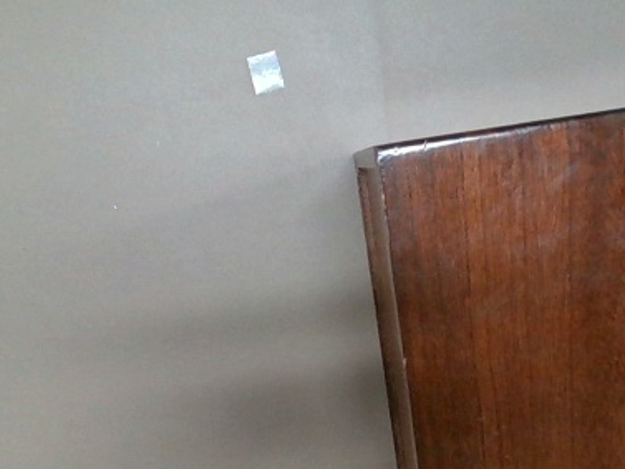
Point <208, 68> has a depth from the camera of 0.526 m.
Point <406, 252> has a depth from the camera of 0.331 m.
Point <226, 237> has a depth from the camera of 0.540 m.
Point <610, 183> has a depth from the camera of 0.329 m.
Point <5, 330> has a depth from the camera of 0.546 m.
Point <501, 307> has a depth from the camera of 0.334 m.
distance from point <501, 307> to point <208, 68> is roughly 0.315 m
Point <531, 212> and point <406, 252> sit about 0.066 m from each other.
